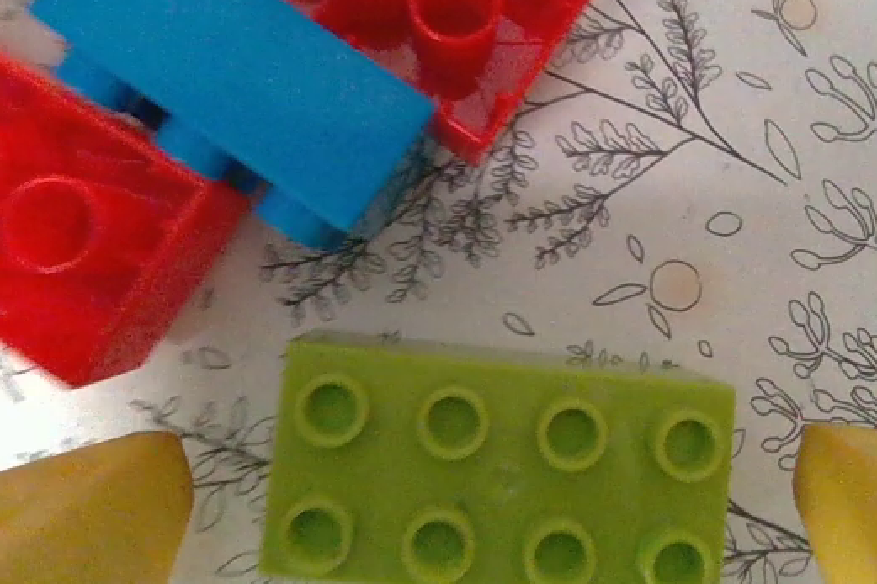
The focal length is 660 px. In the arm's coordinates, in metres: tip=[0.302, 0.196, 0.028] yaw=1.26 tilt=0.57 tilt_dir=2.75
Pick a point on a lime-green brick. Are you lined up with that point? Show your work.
Lime-green brick: pixel (438, 467)
Going straight down, the gripper lands at: (494, 463)
Offset right in the image: about -0.008 m
Offset up in the image: about 0.001 m
Image right, in the arm's axes = (cos(yaw), sin(yaw)) = (cos(1.26), sin(1.26)) = (0.306, 0.952)
Image up, in the arm's axes = (-sin(yaw), cos(yaw)) = (-0.952, 0.306)
Move = offset right * image right + offset up * image up = -0.008 * (0.306, 0.952) + 0.001 * (-0.952, 0.306) = (-0.003, -0.007) m
Goal = tip + move = (0.302, 0.196) + (-0.003, -0.007) = (0.299, 0.189) m
Length of the move = sqrt((-0.003)^2 + (-0.007)^2) = 0.008 m
Lined up (within 0.02 m)? 0.008 < 0.02, so yes
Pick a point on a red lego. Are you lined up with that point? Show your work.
Red lego: pixel (83, 238)
Going straight down, the gripper lands at: (494, 463)
Offset right in the image: about -0.057 m
Offset up in the image: about 0.032 m
Image right, in the arm's axes = (cos(yaw), sin(yaw)) = (cos(1.26), sin(1.26)) = (0.306, 0.952)
Image up, in the arm's axes = (-sin(yaw), cos(yaw)) = (-0.952, 0.306)
Move = offset right * image right + offset up * image up = -0.057 * (0.306, 0.952) + 0.032 * (-0.952, 0.306) = (-0.048, -0.044) m
Goal = tip + move = (0.302, 0.196) + (-0.048, -0.044) = (0.254, 0.152) m
Length of the move = sqrt((-0.048)^2 + (-0.044)^2) = 0.065 m
Lined up (within 0.02 m)? 0.065 >= 0.02, so no
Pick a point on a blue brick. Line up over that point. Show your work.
Blue brick: pixel (258, 88)
Going straight down, the gripper lands at: (494, 463)
Offset right in the image: about -0.030 m
Offset up in the image: about 0.049 m
Image right, in the arm's axes = (cos(yaw), sin(yaw)) = (cos(1.26), sin(1.26)) = (0.306, 0.952)
Image up, in the arm's axes = (-sin(yaw), cos(yaw)) = (-0.952, 0.306)
Move = offset right * image right + offset up * image up = -0.030 * (0.306, 0.952) + 0.049 * (-0.952, 0.306) = (-0.056, -0.014) m
Goal = tip + move = (0.302, 0.196) + (-0.056, -0.014) = (0.246, 0.182) m
Length of the move = sqrt((-0.056)^2 + (-0.014)^2) = 0.058 m
Already lined up (within 0.02 m)? 0.058 >= 0.02, so no
